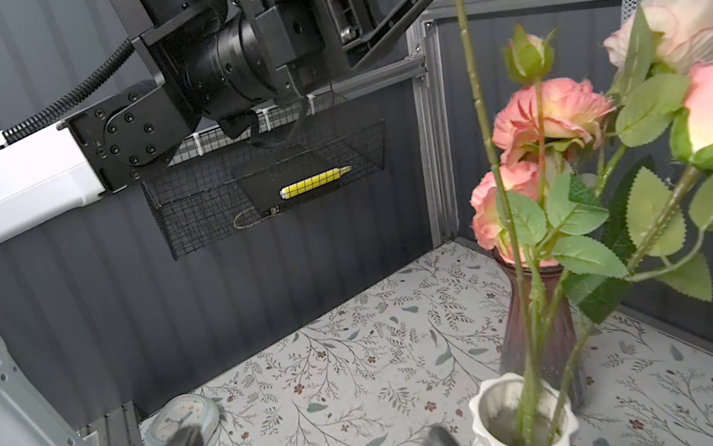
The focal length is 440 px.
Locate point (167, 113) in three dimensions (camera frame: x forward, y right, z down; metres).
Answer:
(0.279, -0.125, -0.068)

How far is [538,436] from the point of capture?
35.6cm

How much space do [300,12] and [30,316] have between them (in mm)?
668

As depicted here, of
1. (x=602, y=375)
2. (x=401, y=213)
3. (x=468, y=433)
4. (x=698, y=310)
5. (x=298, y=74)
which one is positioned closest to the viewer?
(x=298, y=74)

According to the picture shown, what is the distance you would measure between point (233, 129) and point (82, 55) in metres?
0.424

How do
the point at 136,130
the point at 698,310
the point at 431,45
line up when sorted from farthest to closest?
1. the point at 431,45
2. the point at 698,310
3. the point at 136,130

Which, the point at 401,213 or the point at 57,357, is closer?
the point at 57,357

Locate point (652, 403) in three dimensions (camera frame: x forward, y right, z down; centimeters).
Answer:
(61.0, 36.6, 20.8)

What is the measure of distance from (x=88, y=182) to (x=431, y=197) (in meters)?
0.822

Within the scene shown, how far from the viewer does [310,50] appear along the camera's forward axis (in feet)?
0.774

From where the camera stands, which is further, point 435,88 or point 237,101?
point 435,88

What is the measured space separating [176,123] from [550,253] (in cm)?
26.3

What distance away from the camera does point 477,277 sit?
895 millimetres

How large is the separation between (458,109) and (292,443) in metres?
0.651

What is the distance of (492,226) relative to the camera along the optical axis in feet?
1.128

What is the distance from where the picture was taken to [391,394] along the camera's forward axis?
68.8 centimetres

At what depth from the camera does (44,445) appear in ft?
1.255

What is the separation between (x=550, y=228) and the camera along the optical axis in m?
0.312

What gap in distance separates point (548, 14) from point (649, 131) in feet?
1.613

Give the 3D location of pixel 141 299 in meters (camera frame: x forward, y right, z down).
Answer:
(0.731, -0.368, 0.120)

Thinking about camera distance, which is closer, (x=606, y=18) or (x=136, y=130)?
(x=136, y=130)

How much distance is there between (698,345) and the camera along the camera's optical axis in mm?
675

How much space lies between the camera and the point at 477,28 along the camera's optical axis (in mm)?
802
